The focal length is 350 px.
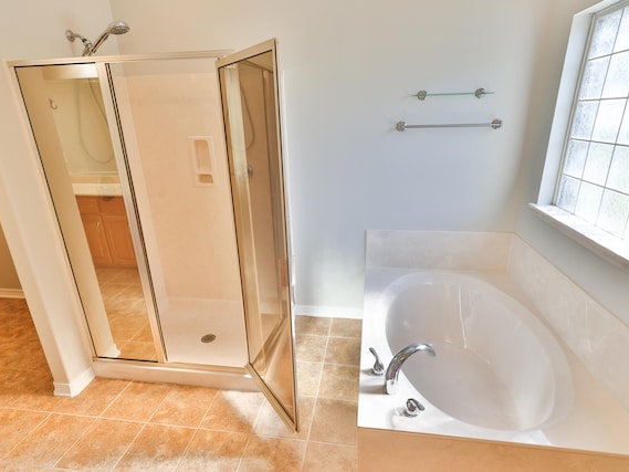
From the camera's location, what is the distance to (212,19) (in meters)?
2.20

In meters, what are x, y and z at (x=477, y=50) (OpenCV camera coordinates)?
(0.94, -1.08, 2.00)

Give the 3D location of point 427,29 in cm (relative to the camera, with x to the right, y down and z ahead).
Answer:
(66, -121, 201)

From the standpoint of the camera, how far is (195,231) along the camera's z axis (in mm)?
2708

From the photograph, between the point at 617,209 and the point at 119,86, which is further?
the point at 119,86

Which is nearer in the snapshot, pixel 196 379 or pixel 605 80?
pixel 605 80

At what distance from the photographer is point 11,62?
1.60 m

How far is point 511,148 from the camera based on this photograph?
213 centimetres

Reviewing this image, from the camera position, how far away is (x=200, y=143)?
8.17ft

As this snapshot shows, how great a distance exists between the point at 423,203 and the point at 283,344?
131 centimetres

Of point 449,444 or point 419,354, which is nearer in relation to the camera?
point 449,444

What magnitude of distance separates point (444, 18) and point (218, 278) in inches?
92.7

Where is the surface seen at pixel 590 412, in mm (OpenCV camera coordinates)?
(1014, 649, 1256)

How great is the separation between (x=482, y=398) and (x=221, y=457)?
4.38 ft

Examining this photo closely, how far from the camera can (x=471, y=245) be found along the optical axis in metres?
2.36

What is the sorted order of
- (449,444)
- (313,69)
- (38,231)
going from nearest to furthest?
1. (449,444)
2. (38,231)
3. (313,69)

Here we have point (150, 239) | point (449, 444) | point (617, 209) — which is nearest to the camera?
point (449, 444)

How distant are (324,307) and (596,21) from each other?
2320 millimetres

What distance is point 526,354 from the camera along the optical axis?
174 centimetres

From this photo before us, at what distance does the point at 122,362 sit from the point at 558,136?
2821 mm

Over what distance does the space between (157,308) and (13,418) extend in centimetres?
87

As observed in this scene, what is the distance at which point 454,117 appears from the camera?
2120 mm

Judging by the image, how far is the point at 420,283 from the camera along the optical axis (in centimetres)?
228
